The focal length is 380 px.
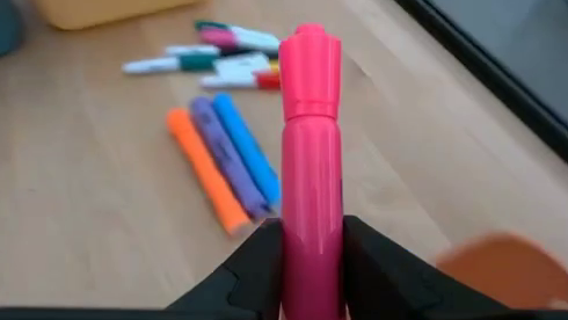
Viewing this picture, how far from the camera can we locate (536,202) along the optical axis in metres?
0.330

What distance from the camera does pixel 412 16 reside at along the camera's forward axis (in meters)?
0.459

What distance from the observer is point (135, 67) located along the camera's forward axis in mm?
349

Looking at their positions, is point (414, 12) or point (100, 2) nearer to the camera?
point (100, 2)

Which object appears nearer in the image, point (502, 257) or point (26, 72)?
point (502, 257)

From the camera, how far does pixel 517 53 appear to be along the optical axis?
6.032 feet

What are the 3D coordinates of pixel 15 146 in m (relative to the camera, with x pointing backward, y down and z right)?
(-0.296, -0.011, -0.218)

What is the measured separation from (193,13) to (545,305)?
0.404m

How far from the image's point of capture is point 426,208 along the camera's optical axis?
12.30 inches

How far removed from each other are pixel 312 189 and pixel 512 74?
0.386m

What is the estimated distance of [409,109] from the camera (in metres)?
0.373

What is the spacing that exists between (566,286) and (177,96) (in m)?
0.315

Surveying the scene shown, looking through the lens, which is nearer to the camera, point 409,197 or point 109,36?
point 409,197

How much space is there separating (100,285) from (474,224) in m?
0.288

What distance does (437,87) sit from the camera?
39.5 centimetres

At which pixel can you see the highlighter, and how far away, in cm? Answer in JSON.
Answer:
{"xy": [312, 109], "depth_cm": 10.3}

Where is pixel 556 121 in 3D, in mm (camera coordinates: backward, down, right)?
(-370, -37, 263)

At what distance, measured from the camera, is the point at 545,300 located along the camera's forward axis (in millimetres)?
220
